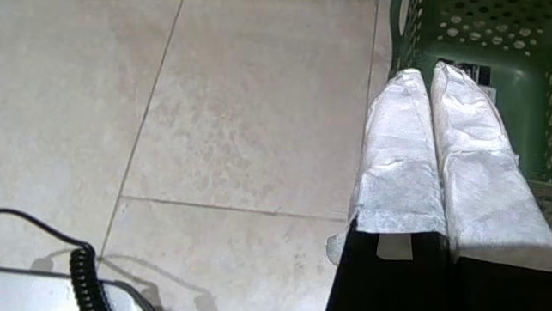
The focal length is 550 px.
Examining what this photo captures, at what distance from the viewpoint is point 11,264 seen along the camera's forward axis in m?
0.856

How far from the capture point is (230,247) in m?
0.828

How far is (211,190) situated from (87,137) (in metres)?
0.215

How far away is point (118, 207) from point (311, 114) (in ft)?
1.030

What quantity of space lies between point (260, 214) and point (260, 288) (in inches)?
4.15

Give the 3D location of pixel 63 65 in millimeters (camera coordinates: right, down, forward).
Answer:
(-344, -151, 983)

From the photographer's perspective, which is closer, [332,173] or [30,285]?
[30,285]

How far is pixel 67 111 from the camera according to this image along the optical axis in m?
0.946

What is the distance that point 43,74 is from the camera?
3.218 ft

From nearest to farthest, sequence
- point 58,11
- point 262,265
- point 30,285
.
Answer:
point 30,285 → point 262,265 → point 58,11

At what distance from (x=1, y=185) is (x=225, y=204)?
0.329 meters

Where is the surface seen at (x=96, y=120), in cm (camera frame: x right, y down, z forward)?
(-27.6, -5.8, 93.5)

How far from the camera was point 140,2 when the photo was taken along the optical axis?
1024mm

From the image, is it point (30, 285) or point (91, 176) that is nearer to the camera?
point (30, 285)

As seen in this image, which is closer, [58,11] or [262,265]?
[262,265]

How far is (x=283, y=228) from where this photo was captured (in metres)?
0.831

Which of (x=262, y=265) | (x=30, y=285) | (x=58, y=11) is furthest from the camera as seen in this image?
(x=58, y=11)

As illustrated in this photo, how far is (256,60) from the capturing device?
37.51 inches

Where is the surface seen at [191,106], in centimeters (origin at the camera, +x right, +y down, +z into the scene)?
(-13.1, -8.0, 92.9)

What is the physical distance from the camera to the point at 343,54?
942 mm

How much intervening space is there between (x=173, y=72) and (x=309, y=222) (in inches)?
13.55

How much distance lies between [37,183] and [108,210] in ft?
0.390

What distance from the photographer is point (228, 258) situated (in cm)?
82.3
